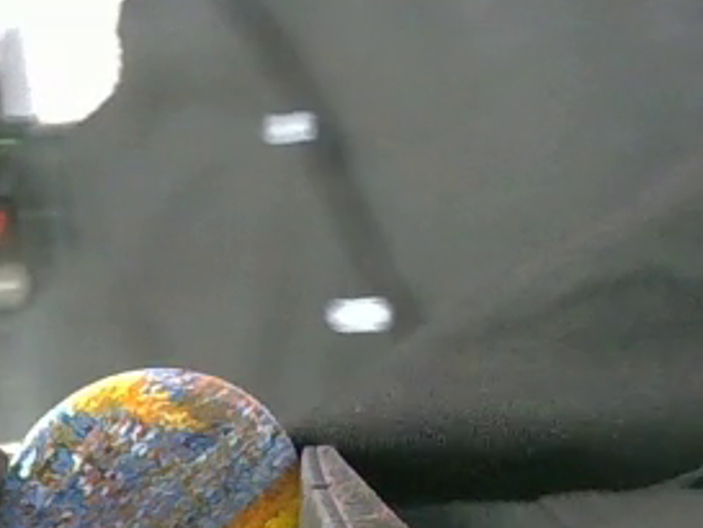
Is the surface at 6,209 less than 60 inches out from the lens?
Yes.
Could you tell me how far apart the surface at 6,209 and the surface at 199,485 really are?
20.9 inches.
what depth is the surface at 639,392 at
7.4 inches.
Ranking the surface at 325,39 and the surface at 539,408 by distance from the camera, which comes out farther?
The surface at 325,39.
